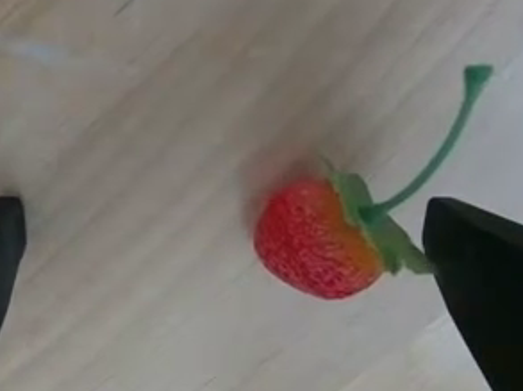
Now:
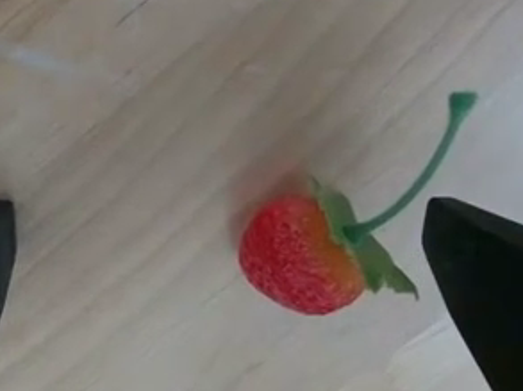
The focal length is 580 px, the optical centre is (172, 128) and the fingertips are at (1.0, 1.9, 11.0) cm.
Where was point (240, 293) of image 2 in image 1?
[256, 279]
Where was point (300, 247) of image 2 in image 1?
[315, 231]
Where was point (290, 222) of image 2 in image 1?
[304, 206]
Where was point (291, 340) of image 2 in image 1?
[310, 325]
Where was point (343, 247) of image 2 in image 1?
[359, 229]
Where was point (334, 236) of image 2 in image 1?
[349, 218]
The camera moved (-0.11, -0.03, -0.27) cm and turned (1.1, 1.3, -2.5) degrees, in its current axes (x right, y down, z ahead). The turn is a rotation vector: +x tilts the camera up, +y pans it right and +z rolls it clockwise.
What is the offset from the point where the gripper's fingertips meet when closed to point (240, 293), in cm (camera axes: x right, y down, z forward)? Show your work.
Match in image 1: (256, 279)
Lens distortion: small
Corrected for the turn = (256, 279) rotated by (-1.1, -1.3, 2.5) degrees = (236, 294)
Parallax in x = 236 - 240 = -4 px, too small to triangulate
Estimated depth ≈ 12.3 cm
Right of the camera = (x - centre x) × depth / focal length = (240 - 172) × 12.3 / 580 = 1.4 cm
Down from the camera = (y - centre y) × depth / focal length = (293 - 128) × 12.3 / 580 = 3.5 cm
From the fingertips = (right, down, depth) - fingertips = (1.4, 3.5, 12.3) - (1.0, 1.9, 11.0) = (0.4, 1.6, 1.3) cm
Between the fingers? no
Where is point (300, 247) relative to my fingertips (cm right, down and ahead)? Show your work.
Match in image 1: (315, 231)
Lens distortion: small
Corrected for the turn = (315, 231) rotated by (-1.1, -1.3, 2.5) degrees = (297, 248)
Parallax in x = 297 - 300 = -3 px, too small to triangulate
Estimated depth ≈ 10.7 cm
Right of the camera = (x - centre x) × depth / focal length = (300 - 172) × 10.7 / 580 = 2.4 cm
Down from the camera = (y - centre y) × depth / focal length = (247 - 128) × 10.7 / 580 = 2.2 cm
From the fingertips = (right, down, depth) - fingertips = (2.4, 2.2, 10.7) - (1.0, 1.9, 11.0) = (1.4, 0.3, -0.3) cm
Between the fingers? yes
